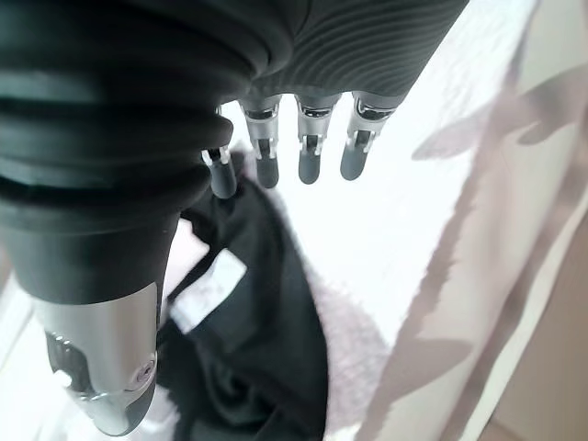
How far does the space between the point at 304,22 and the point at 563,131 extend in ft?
0.983

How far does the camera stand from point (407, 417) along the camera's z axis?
245 mm

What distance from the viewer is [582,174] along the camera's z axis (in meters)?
0.267

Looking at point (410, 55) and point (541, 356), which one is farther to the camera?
point (541, 356)

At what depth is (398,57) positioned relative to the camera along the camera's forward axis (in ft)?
0.288

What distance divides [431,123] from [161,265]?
208 millimetres

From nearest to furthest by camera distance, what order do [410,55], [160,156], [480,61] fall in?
1. [160,156]
2. [410,55]
3. [480,61]

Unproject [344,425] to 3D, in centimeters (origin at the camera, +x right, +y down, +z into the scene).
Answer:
(5.0, 14.9, 22.5)

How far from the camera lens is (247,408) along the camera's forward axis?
0.216 metres

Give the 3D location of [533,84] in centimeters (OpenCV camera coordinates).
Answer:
(18.9, -11.2, 21.4)

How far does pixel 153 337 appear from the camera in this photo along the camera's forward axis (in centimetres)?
8.5

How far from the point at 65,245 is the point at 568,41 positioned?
344 millimetres

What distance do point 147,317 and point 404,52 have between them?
106mm

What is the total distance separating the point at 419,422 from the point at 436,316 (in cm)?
10.4

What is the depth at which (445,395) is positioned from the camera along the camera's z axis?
0.262 meters

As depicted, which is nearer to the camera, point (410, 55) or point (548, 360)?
point (410, 55)

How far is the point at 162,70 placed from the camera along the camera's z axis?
49 millimetres

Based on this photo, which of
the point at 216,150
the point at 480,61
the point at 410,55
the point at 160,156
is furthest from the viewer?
the point at 480,61

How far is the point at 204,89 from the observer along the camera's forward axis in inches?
2.28

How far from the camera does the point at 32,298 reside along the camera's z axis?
6.4 cm

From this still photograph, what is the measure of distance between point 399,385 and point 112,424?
0.217 metres

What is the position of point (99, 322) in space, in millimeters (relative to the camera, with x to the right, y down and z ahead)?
(-44, 21, 70)
